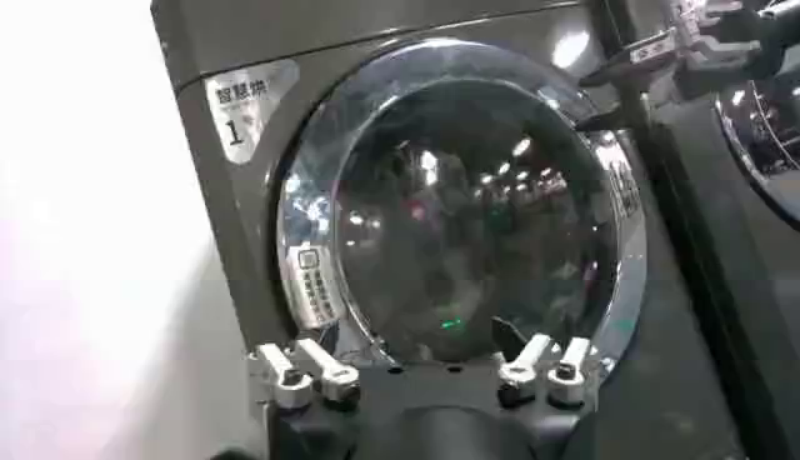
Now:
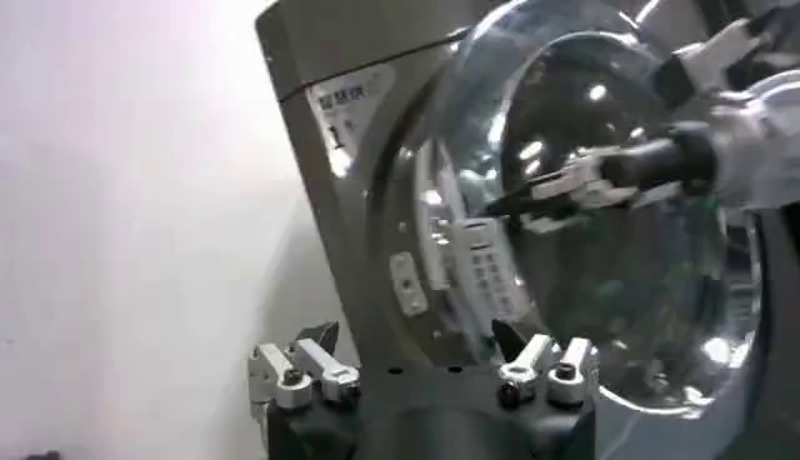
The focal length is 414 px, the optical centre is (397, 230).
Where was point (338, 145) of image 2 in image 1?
[235, 141]
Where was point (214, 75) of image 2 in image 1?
[133, 65]
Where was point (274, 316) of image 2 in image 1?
[189, 325]
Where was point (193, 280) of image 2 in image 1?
[97, 284]
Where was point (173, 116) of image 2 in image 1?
[82, 105]
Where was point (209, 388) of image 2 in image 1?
[110, 403]
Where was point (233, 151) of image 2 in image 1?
[150, 147]
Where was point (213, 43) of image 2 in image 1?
[133, 30]
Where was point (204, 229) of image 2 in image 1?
[113, 229]
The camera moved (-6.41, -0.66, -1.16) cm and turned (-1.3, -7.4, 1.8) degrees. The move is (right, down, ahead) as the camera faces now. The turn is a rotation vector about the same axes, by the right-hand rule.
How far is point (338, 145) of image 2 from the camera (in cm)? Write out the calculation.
In image 1: (235, 141)
Lens distortion: small
Without the rotation = (235, 141) rotated by (1.3, 7.4, -1.8) degrees = (291, 139)
Shift in x = 291 - 338 = -47 px
Pixels from centre = 291 - 397 = -106 px
Depth = (focal length × move right - pixels from centre × move ahead) / shift = (414 × (-6.41) - (-106) × (-1.16)) / (-47) = (-2653.74 - 122.96) / (-47) = -2776.7 / (-47) = 59.1 cm
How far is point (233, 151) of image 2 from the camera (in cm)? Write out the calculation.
In image 1: (150, 147)
Lens distortion: small
Without the rotation = (150, 147) rotated by (1.3, 7.4, -1.8) degrees = (214, 149)
Shift in x = 214 - 233 = -19 px
Pixels from centre = 214 - 397 = -183 px
Depth = (focal length × move right - pixels from centre × move ahead) / shift = (414 × (-6.41) - (-183) × (-1.16)) / (-19) = (-2653.74 - 212.28) / (-19) = -2866.02 / (-19) = 150.8 cm
